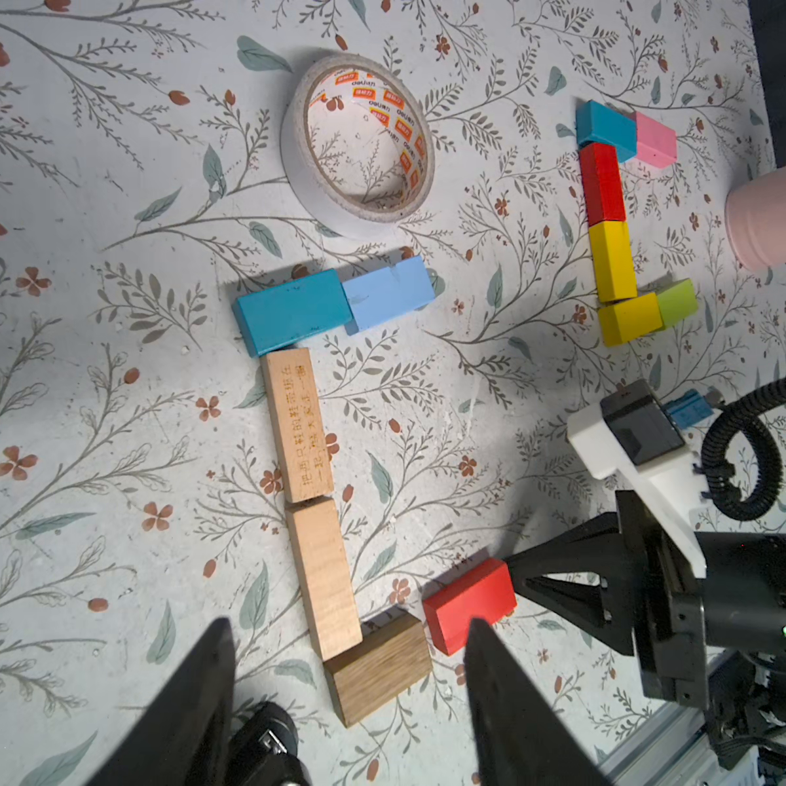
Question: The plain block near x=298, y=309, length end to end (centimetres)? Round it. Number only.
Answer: 6

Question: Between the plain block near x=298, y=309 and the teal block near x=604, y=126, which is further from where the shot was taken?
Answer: teal block

